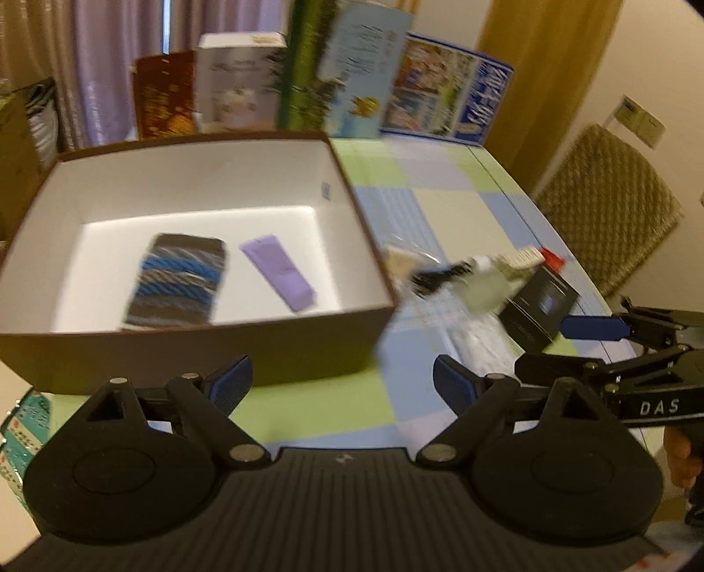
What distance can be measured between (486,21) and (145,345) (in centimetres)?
87.6

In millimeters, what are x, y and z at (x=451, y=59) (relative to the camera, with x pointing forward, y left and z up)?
(525, -215, 440)

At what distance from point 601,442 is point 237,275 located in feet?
1.160

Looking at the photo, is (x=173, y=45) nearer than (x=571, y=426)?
No

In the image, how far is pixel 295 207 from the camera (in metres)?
0.439

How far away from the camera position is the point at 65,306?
0.896 ft

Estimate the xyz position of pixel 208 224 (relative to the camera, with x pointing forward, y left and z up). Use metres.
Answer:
(0.391, 0.174, 0.069)

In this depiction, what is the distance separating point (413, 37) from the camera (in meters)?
0.483

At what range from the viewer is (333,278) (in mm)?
371

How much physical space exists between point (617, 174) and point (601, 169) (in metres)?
0.059

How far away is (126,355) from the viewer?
0.185 metres

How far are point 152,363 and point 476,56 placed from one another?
73.6 cm

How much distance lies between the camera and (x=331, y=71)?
1.553 ft

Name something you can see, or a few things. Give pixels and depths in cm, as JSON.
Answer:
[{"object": "blue-and-grey striped pack", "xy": [178, 282], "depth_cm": 30.2}, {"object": "brown box", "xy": [198, 341], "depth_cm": 19.2}, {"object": "purple tube", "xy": [280, 273], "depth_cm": 33.9}, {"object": "woven chair", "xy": [612, 207], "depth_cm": 72.0}]

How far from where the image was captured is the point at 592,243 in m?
0.798

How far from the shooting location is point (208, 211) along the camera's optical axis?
1.323ft

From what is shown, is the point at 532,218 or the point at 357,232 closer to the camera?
the point at 357,232
